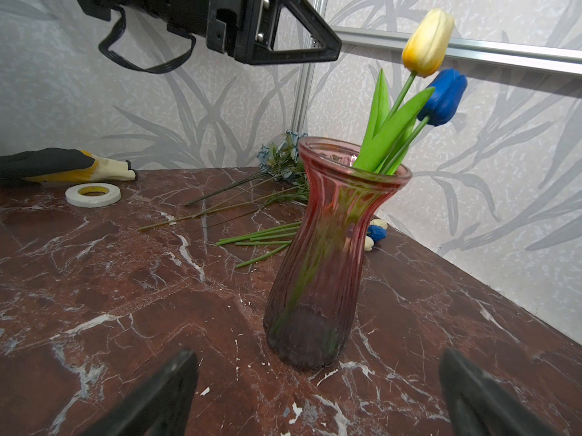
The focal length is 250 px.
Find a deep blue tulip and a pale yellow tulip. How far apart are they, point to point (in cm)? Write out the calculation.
Deep blue tulip: pixel (446, 98), depth ≈ 20.4 cm
Pale yellow tulip: pixel (429, 37), depth ≈ 20.1 cm
Gap across the image ≈ 4.8 cm
Depth gap = 20.4 − 20.1 = 0.3 cm
Straight-line distance = √(gap across the image² + depth gap²) = √(4.8² + 0.3²) = 4.8 cm
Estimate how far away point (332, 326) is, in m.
0.25
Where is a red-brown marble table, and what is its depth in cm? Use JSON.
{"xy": [88, 302], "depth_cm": 27.7}
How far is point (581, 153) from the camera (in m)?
0.42
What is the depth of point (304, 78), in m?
0.82
